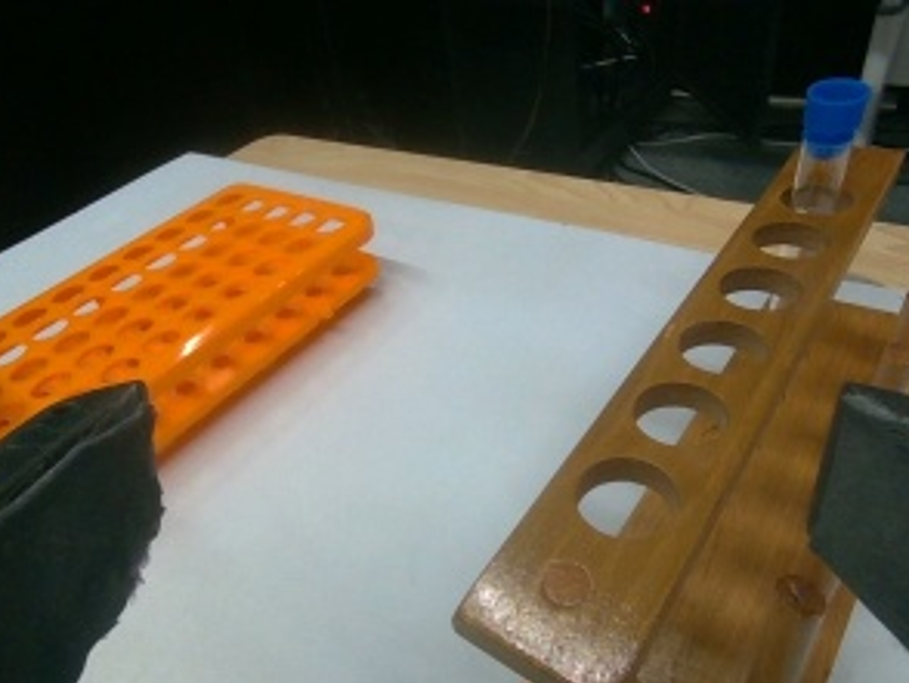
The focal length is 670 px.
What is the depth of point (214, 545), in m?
0.27
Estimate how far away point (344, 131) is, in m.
1.61
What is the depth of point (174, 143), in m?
1.34
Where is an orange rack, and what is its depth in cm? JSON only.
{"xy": [183, 313], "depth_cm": 31.9}
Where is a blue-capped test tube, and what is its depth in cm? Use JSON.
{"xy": [839, 94], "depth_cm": 20.5}
